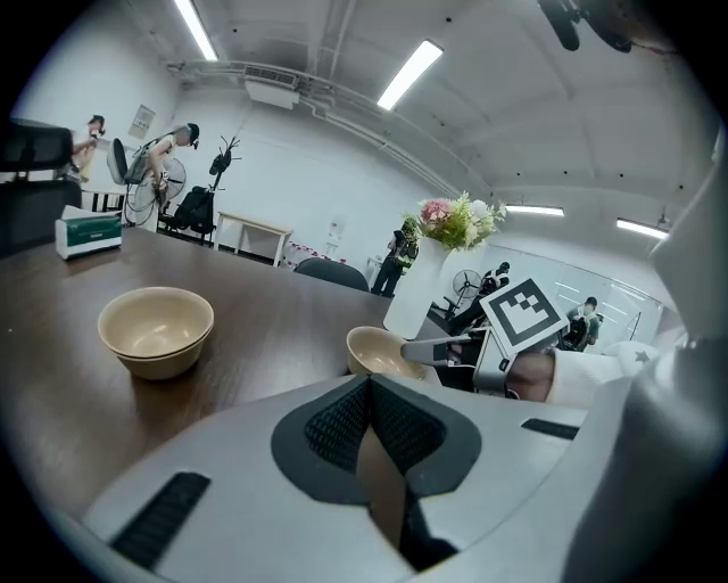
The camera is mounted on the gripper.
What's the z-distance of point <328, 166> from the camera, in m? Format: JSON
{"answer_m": 2.66}
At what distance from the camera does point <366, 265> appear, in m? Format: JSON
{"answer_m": 3.43}
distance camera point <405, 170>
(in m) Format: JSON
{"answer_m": 3.06}
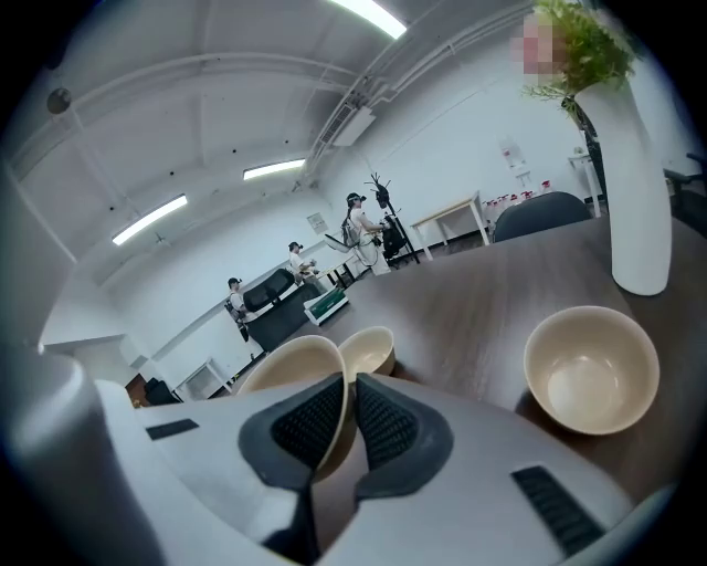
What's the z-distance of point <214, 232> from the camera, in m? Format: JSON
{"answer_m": 2.73}
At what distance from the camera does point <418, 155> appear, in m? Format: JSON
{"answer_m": 2.34}
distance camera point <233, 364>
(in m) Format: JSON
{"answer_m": 2.77}
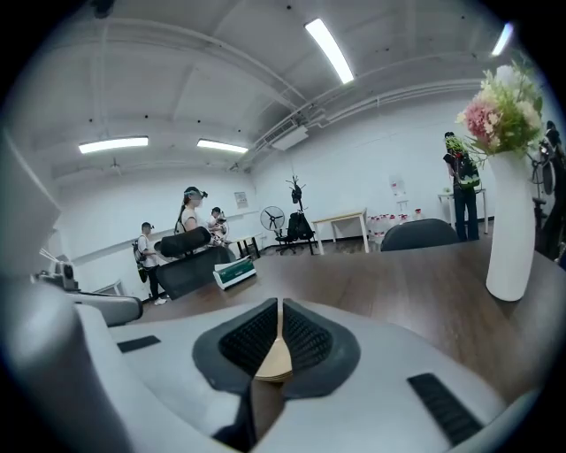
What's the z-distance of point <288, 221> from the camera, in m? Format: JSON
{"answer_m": 3.89}
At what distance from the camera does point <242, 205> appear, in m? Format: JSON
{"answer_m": 4.19}
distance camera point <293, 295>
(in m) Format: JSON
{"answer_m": 0.35}
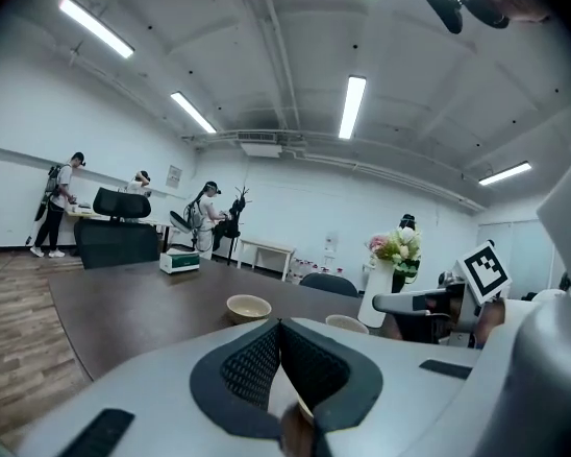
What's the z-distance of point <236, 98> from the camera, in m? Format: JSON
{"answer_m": 2.51}
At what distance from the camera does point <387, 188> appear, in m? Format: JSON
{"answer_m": 3.32}
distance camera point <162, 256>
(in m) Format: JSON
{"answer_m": 0.54}
